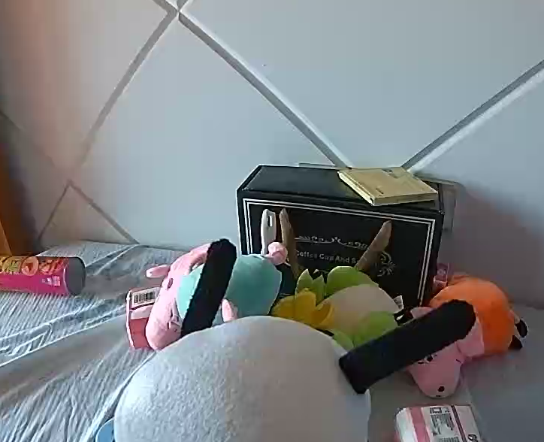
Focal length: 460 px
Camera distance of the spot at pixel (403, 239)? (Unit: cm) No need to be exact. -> 60 cm.
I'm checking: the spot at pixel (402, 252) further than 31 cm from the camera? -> yes
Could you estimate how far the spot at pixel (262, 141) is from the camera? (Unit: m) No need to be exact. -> That's 0.74 m.
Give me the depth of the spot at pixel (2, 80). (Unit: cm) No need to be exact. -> Looks like 83 cm.
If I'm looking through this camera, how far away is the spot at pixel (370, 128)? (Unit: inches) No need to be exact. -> The camera is 27 in from the spot at pixel (370, 128).
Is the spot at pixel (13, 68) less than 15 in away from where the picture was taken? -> no
